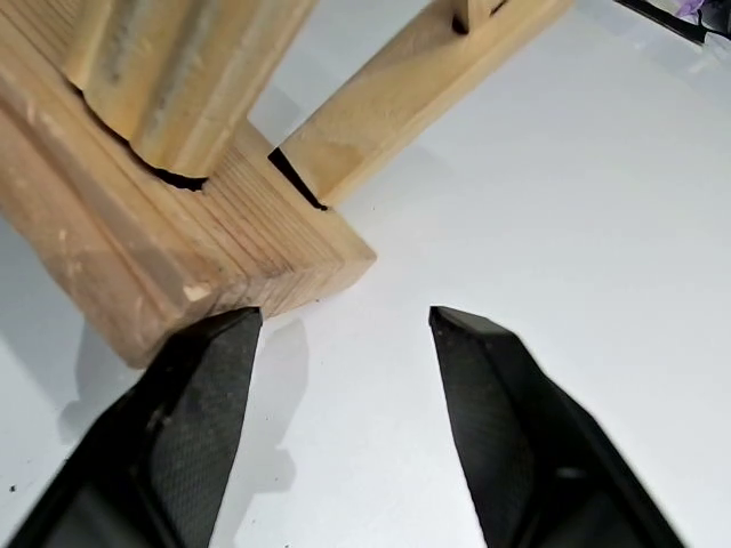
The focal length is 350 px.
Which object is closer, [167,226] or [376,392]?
[167,226]

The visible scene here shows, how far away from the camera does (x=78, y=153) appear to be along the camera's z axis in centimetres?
8.3

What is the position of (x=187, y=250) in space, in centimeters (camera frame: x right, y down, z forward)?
(-4.1, -1.1, 8.4)

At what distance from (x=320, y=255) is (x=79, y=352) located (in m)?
0.108

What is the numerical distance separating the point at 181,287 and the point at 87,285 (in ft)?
0.081

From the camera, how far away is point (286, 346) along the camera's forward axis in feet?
0.548

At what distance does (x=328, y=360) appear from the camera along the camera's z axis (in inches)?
6.59

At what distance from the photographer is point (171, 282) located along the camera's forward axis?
78 millimetres

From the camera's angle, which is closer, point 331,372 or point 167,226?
point 167,226

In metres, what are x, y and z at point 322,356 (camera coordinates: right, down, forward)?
(-0.018, 0.030, 0.168)

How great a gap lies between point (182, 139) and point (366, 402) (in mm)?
125

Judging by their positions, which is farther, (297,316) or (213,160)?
(297,316)

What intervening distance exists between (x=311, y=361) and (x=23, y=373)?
0.373ft

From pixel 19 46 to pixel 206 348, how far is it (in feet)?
0.330

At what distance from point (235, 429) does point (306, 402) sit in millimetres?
74

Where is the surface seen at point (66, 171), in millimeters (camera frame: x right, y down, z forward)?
(-71, -30, 84)

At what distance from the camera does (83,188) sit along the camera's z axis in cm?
8.3

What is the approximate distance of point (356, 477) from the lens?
0.482 ft

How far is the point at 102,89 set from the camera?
0.291 feet

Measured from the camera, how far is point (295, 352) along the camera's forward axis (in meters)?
0.167

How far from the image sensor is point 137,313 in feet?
0.261
